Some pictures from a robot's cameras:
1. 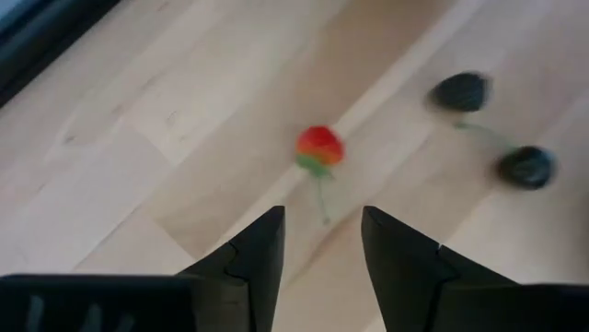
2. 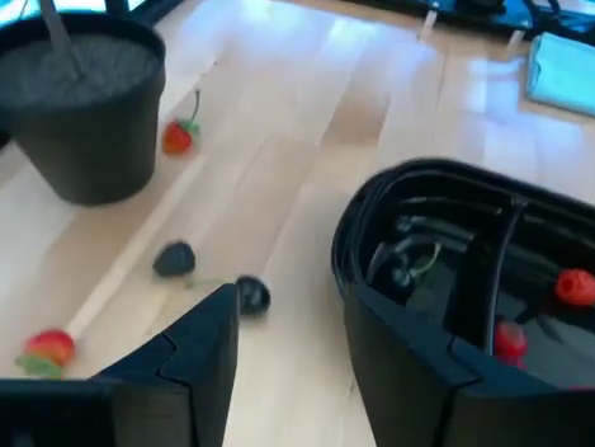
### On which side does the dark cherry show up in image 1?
Right.

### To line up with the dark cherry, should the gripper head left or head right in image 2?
Left.

